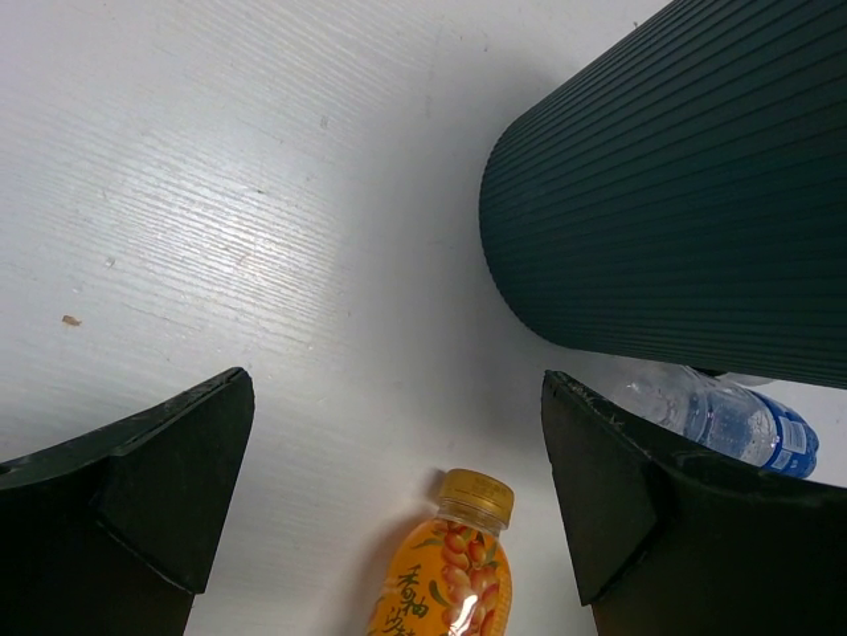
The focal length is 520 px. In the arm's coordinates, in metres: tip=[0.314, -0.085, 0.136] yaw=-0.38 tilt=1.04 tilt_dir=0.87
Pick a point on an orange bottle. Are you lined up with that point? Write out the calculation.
Orange bottle: pixel (447, 582)
Spot straight below the gripper: (284, 372)
Gap right in the picture ≈ 0.066 m
Gap up in the picture ≈ -0.097 m
Picture right, in the arm's axes = (cos(yaw), sin(yaw)) = (cos(-0.38), sin(-0.38)) = (0.929, -0.371)
Picture up, in the arm's axes = (-sin(yaw), cos(yaw)) = (0.371, 0.929)
Move = gap right × picture right + gap up × picture up = 0.066 × (0.929, -0.371) + (-0.097) × (0.371, 0.929) = (0.025, -0.115) m
Goal = tip + move = (0.314, -0.085) + (0.025, -0.115) = (0.339, -0.200) m
Length of the move = √(0.025² + (-0.115)²) = 0.118 m
Lined up (within 0.02 m)? 0.118 ≥ 0.02, so no
